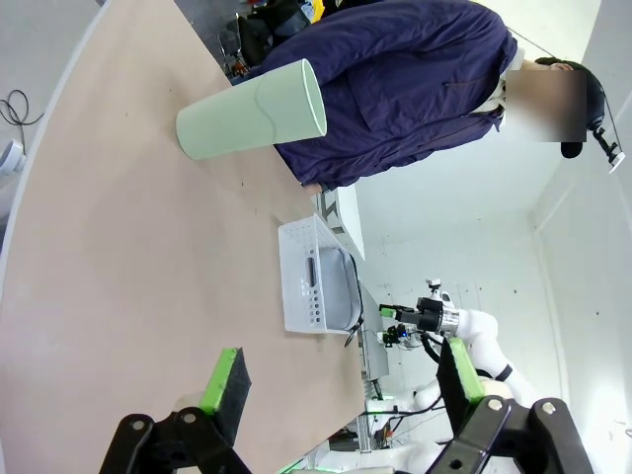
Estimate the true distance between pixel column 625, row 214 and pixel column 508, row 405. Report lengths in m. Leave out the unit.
2.79
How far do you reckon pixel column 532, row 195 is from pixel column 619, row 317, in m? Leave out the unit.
1.60
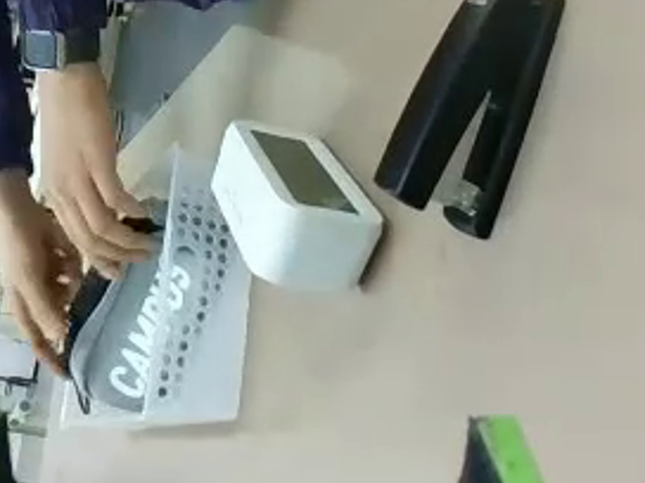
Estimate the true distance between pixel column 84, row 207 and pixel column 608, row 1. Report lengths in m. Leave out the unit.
0.43
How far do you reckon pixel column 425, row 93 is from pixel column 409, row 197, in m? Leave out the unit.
0.05
